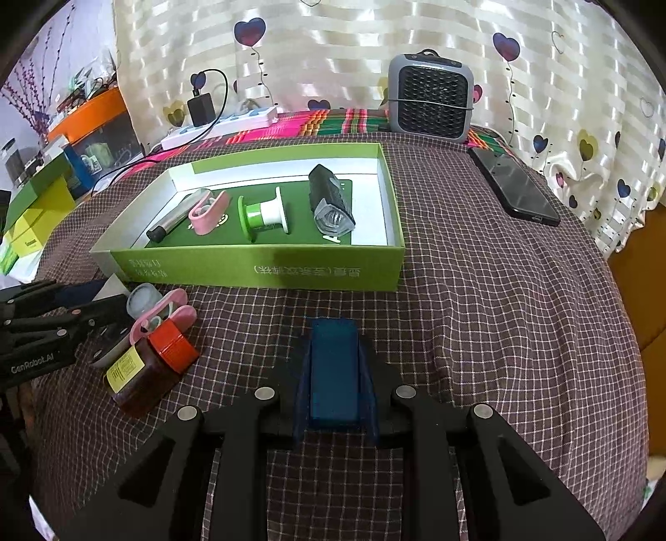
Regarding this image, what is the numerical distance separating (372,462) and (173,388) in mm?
110

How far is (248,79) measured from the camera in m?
0.389

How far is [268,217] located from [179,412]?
0.133 metres

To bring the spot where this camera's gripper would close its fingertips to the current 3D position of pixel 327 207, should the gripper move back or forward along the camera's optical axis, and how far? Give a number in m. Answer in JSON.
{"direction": "forward", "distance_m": 0.030}

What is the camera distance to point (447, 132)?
0.281m

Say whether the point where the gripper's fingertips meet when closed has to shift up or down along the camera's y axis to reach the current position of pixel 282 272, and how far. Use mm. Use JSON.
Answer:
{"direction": "up", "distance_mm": 40}

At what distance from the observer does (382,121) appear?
379 mm

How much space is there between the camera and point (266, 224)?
6.69 inches

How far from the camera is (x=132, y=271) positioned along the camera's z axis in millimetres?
150

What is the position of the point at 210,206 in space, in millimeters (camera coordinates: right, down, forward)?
(-99, -60, 188)

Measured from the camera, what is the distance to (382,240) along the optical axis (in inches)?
6.80

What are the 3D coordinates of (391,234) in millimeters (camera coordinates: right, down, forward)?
(37, -27, 152)

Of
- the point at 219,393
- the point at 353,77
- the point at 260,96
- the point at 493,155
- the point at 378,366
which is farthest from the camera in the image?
the point at 260,96

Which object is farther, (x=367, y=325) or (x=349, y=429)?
(x=367, y=325)

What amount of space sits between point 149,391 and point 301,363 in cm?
8.7

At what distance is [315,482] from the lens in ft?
0.279

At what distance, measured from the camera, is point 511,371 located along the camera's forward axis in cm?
10.5

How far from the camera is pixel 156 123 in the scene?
44.1cm

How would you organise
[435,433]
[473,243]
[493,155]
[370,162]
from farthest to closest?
1. [493,155]
2. [370,162]
3. [473,243]
4. [435,433]

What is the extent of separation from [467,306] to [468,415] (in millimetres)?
86

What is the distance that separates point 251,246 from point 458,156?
11.18 inches

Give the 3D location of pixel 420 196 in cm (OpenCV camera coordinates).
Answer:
(8.0, -7.5, 21.2)

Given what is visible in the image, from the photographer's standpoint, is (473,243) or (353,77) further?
(353,77)

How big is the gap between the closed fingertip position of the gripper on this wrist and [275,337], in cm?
3.2

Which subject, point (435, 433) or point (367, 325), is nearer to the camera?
point (435, 433)

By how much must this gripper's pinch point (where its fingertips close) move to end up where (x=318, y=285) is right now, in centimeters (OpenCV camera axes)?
(-0.8, -3.3, 1.6)

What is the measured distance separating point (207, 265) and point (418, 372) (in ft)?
0.427
